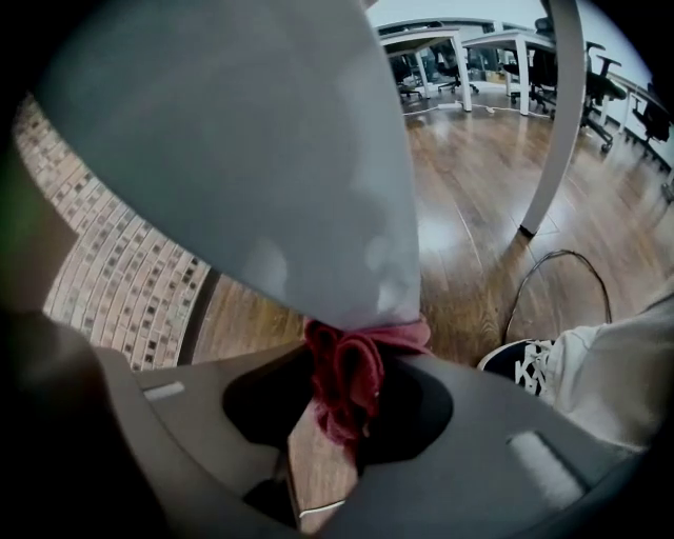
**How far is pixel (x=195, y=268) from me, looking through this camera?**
769mm

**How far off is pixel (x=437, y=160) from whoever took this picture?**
636mm

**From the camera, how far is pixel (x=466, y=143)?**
629mm

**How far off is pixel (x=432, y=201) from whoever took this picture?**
520mm

